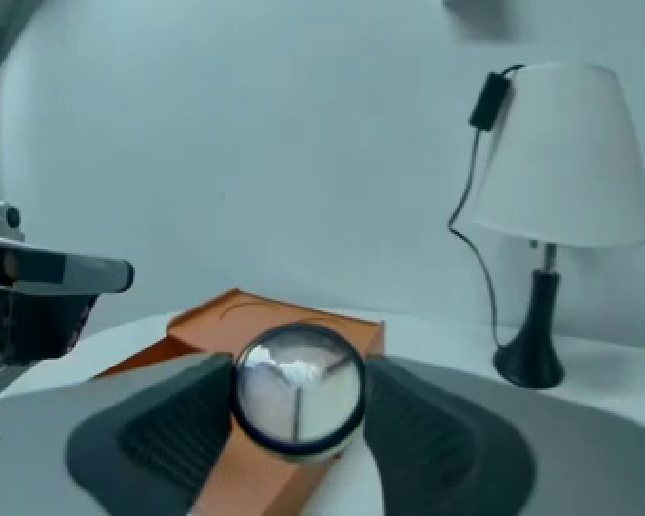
What distance separates point <250, 221> from point <84, 267>, in mm? Answer in JSON.
Answer: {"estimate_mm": 452}
Report the depth value at point <65, 178>. Report lengths in mm. Answer in JSON.
Answer: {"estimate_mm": 928}
I want to know how far point <172, 54> is from the camera. Report lengths in mm. Answer in JSON.
Answer: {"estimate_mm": 564}
In this picture, how far from the camera is point <491, 99>, in mm? Answer in JSON.
Answer: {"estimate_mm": 244}
Find the depth of point <292, 307>. Report lengths in mm. Answer in JSON.
Answer: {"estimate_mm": 412}
which one is more distant point <354, 160> or point <84, 267>
Answer in JSON.
Answer: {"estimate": "point <354, 160>"}
